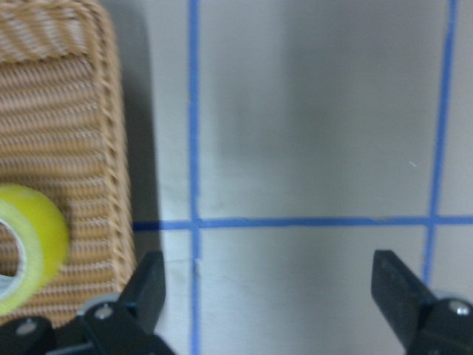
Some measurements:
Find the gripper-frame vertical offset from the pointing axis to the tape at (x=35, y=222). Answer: You'd move 3.3 centimeters down.
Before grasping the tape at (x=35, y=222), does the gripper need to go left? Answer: yes
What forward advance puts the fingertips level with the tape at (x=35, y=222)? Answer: About 14.2 centimeters, forward only.
